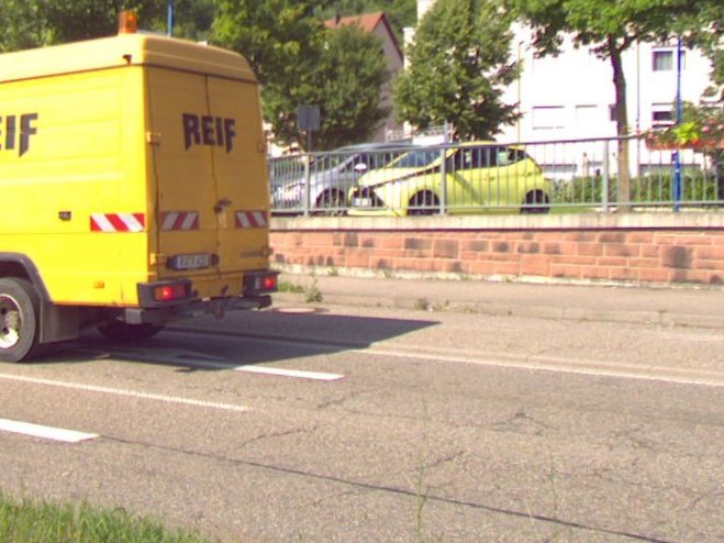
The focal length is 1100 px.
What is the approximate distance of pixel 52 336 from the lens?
365 inches

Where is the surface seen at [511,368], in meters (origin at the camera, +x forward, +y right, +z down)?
(9.59, 1.17, 0.76)

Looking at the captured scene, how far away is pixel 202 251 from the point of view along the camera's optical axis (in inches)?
368

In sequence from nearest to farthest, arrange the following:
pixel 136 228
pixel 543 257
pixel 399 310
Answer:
pixel 136 228 < pixel 399 310 < pixel 543 257

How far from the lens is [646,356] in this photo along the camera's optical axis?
33.9ft

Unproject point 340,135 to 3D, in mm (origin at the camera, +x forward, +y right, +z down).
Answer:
(53033, -1066, -6281)

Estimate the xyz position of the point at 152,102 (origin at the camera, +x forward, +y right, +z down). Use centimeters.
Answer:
(878, -169, -133)

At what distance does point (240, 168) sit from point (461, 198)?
9.53 m

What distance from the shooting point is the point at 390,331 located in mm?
11870

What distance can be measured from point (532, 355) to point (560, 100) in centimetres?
4982

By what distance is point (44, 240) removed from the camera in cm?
909

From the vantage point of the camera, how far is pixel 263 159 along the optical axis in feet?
33.9

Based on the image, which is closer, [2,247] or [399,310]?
[2,247]

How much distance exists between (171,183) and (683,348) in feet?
16.0

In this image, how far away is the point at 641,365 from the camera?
975cm

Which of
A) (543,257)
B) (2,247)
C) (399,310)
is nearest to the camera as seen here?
(2,247)

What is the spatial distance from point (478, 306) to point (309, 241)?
15.7 feet

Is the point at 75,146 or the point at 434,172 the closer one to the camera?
the point at 75,146

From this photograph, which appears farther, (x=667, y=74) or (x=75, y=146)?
(x=667, y=74)

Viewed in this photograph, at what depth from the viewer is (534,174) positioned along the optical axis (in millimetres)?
16204

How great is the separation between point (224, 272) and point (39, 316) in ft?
5.54

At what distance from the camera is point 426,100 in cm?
3975

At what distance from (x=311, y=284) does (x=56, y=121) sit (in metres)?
7.60
